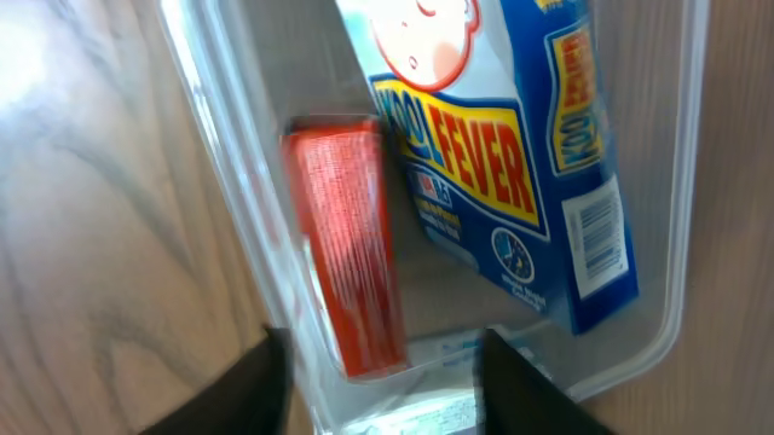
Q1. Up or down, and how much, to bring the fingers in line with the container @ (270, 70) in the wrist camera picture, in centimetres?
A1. 5.8 cm up

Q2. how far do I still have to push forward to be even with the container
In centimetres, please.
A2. 11.3 cm

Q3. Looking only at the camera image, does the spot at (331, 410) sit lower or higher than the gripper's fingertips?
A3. lower

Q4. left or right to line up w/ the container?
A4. left

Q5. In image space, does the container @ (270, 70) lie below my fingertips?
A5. no

